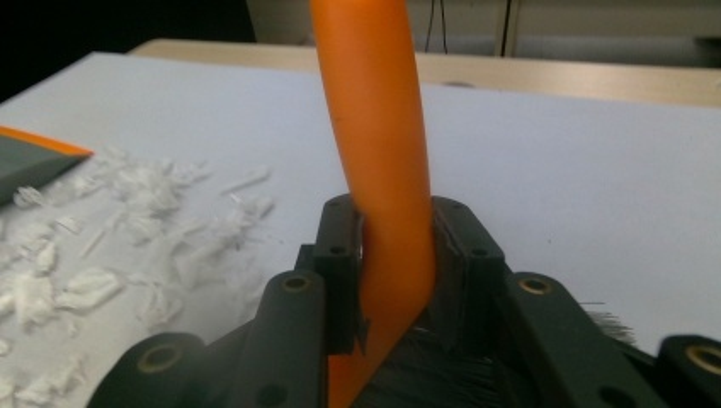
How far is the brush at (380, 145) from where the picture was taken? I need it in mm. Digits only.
78
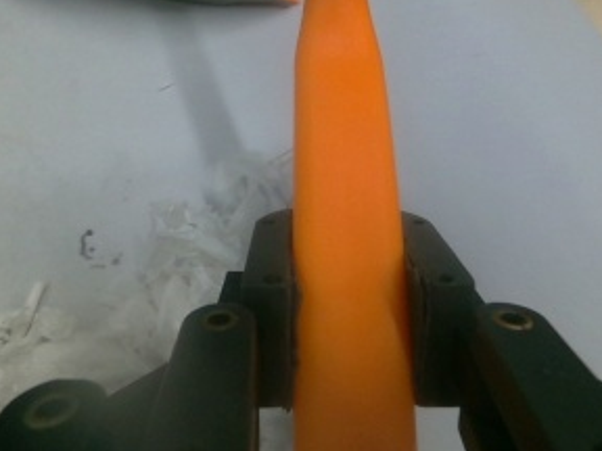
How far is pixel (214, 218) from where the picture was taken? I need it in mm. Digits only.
186
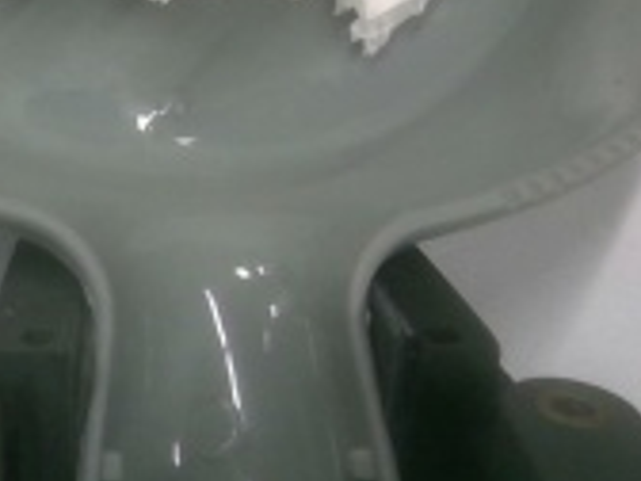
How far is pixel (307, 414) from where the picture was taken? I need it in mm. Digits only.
77
